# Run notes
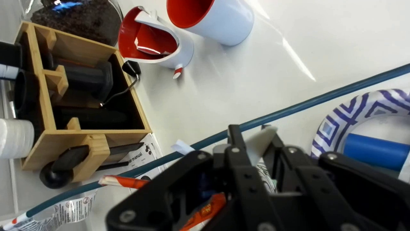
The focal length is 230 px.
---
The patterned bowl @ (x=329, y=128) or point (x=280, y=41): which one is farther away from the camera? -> point (x=280, y=41)
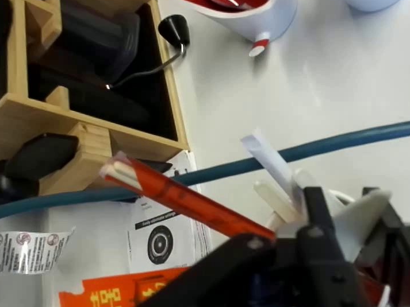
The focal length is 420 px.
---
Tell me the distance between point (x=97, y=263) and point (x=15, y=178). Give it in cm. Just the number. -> 14.6
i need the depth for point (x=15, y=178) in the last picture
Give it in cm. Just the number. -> 42.2
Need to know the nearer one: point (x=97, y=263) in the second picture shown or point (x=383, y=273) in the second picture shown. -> point (x=383, y=273) in the second picture shown
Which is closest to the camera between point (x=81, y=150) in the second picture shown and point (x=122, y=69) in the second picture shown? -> point (x=81, y=150) in the second picture shown
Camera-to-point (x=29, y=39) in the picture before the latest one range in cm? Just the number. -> 43.6
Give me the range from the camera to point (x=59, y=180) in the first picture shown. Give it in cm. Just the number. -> 40.0
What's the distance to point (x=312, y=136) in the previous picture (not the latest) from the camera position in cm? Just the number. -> 30.6
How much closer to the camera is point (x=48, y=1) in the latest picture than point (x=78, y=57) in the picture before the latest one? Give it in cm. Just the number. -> 8.8
